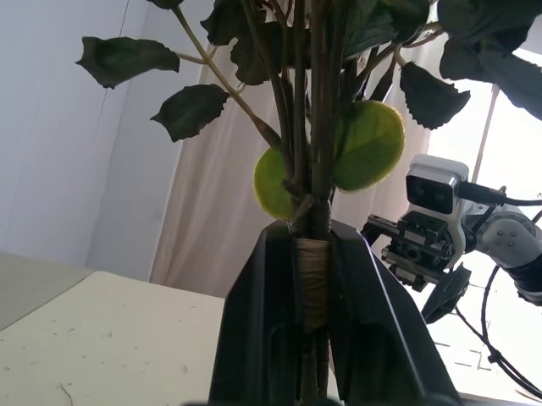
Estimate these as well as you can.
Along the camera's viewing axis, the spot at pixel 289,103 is 0.098 metres out.
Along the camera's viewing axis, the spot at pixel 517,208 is 0.306 metres out.
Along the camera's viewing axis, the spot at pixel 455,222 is 0.283 metres out.
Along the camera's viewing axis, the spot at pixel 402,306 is 0.065 metres out.
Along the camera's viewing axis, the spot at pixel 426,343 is 0.060 metres out.
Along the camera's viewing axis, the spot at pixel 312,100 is 0.090 metres out.
